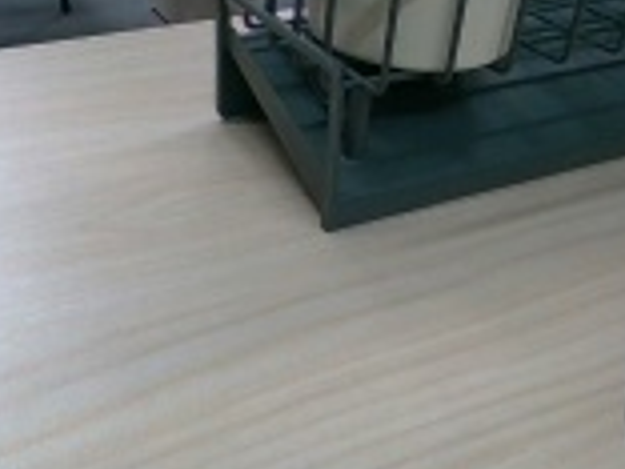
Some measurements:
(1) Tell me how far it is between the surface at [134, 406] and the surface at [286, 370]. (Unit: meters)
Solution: Around 0.045 m, point to point.
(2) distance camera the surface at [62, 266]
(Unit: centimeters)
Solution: It's roughly 28.3 cm from the lens.
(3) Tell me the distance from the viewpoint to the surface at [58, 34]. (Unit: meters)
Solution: Somewhere near 2.016 m.
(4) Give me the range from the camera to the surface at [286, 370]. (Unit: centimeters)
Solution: Maybe 25.2 cm.
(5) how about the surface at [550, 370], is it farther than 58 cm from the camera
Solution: no
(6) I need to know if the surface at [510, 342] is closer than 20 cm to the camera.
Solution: no
